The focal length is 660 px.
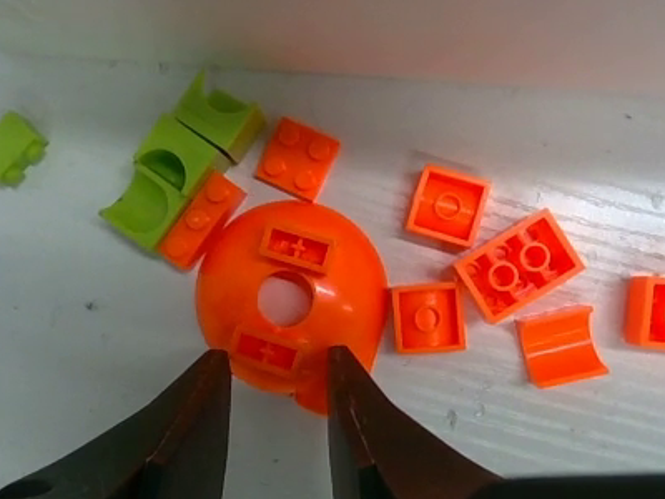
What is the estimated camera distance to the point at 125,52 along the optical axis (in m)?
0.156

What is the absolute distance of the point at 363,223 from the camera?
161 millimetres

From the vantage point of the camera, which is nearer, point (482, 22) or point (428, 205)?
point (482, 22)

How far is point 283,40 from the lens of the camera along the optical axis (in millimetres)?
137

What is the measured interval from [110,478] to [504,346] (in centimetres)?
10.6

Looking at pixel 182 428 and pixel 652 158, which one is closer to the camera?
pixel 182 428

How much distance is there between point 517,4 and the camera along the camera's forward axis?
0.107 metres

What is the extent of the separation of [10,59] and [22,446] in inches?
3.93

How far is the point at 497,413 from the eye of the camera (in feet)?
0.514

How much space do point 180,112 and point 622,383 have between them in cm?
12.0

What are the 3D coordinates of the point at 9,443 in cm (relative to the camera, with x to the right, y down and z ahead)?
(-8.3, 5.0, 16.2)

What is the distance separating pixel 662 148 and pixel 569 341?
0.167 feet

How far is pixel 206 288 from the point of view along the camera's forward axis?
0.501ft

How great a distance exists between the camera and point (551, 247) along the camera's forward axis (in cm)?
15.0

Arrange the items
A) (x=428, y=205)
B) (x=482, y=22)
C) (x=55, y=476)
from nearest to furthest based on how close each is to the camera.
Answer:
(x=55, y=476) → (x=482, y=22) → (x=428, y=205)

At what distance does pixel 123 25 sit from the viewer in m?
0.135

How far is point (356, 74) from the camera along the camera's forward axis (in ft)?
0.524

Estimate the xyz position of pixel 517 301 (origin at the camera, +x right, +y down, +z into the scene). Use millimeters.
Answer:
(41, 12, 146)

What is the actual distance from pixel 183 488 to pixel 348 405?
1.17 inches

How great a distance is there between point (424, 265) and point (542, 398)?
0.042 m

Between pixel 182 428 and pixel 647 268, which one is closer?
pixel 182 428

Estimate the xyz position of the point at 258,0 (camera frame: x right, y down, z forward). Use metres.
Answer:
(-0.013, -0.043, 0.114)

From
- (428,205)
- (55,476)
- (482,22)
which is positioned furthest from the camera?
(428,205)
